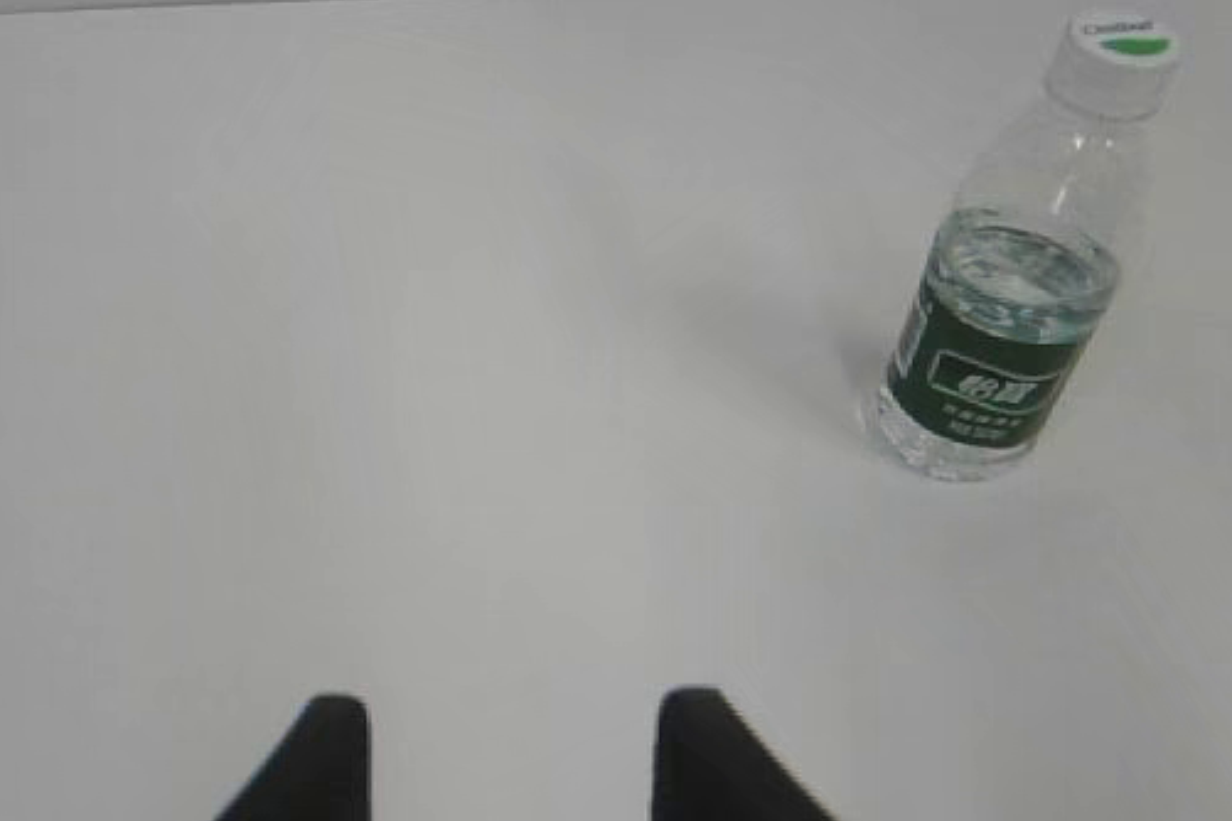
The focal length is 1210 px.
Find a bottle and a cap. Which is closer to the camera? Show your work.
Bottle: pixel (1036, 232), depth ≈ 39.2 cm
Cap: pixel (1112, 67), depth ≈ 35.5 cm
Comparison: 35.5 < 39.2
Closer: cap
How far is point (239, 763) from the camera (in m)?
0.379
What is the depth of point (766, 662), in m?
0.402
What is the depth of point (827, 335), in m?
0.508
